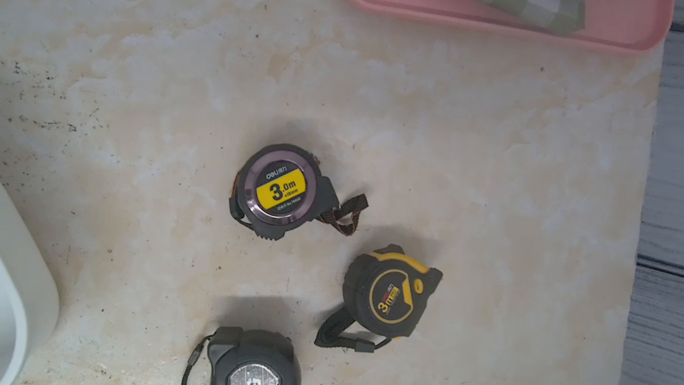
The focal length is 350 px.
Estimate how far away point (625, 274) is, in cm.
33.0
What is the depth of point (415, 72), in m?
0.282
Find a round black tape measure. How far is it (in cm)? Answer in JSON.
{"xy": [251, 358], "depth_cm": 24.0}
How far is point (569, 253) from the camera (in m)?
0.319
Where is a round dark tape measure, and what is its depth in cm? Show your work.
Position in the image: (389, 285)
Edge pixels: (354, 348), (405, 254)
Size in pixels = √((405 − 354)² + (348 − 254)²) = 107 px
Real size ≈ 8.4 cm
Distance from the camera = focal length × real size ÷ size in pixels = 350 × 8.4 ÷ 107 = 27.5 cm
